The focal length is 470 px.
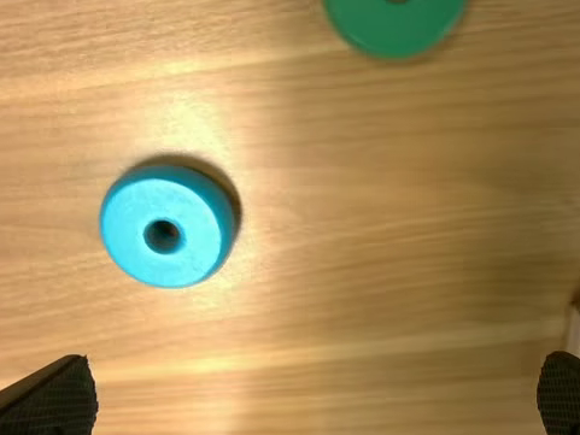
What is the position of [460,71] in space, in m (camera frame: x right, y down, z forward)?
(0.076, -0.065, 0.206)

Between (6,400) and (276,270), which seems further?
(276,270)

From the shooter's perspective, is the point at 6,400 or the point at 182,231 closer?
the point at 6,400

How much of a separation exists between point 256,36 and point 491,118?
11.2 cm

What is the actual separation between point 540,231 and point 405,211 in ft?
0.234

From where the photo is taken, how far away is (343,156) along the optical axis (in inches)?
8.79

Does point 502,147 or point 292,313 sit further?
point 292,313

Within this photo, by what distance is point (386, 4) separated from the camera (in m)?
0.180

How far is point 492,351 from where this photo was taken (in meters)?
0.263

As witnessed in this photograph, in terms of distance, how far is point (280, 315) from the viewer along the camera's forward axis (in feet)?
0.851

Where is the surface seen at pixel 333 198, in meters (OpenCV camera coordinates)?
(0.022, -0.009, 0.232)

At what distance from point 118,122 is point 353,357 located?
0.176 metres

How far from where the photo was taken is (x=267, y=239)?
0.242 meters

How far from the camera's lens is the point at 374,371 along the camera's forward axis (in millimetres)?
272

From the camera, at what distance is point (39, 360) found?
0.278 meters

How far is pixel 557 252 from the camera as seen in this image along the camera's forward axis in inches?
9.35

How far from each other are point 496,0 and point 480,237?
11.1 centimetres
